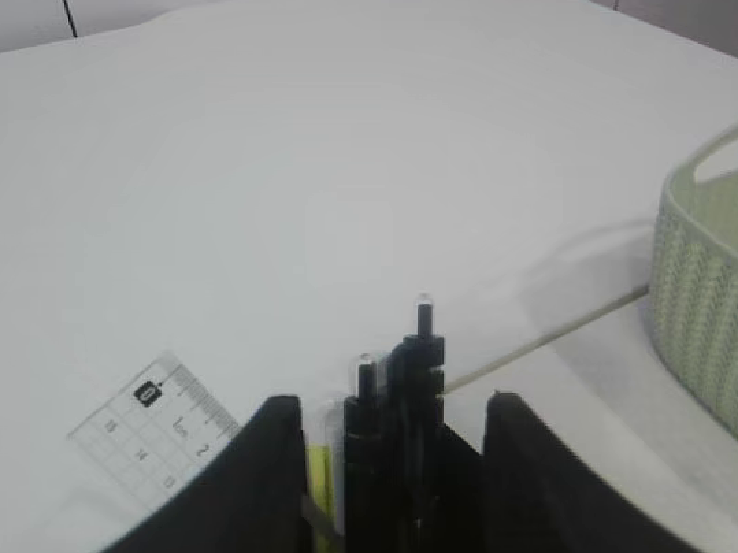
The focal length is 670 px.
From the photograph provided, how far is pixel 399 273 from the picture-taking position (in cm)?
39.1

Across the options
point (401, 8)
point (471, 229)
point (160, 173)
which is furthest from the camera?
point (401, 8)

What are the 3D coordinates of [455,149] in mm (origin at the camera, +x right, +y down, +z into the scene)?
(64, -94, 495)

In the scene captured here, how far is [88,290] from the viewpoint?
0.39 meters

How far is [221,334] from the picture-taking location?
357mm

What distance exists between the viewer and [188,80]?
0.60 meters

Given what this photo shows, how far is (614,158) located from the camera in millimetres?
478

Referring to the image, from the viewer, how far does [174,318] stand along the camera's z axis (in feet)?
1.21

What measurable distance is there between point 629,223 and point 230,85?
0.36 m

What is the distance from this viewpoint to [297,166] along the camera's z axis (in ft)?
1.59

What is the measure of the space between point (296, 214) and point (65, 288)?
0.14m

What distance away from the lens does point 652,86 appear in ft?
1.84

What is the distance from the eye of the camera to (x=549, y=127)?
1.692 feet

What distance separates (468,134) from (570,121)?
0.08 metres

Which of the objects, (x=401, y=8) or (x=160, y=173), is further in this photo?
(x=401, y=8)

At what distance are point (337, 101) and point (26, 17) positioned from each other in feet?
1.16

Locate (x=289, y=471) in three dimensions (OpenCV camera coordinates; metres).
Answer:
(-0.012, 0.030, 0.104)

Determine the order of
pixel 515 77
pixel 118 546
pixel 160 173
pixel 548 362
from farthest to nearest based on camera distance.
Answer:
pixel 515 77
pixel 160 173
pixel 548 362
pixel 118 546

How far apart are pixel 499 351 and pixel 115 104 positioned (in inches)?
15.76

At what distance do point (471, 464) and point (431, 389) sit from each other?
0.02 meters

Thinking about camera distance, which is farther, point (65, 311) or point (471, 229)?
point (471, 229)

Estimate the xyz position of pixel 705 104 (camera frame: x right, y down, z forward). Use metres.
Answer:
(0.269, -0.137, 0.534)

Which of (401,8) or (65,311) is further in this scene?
(401,8)
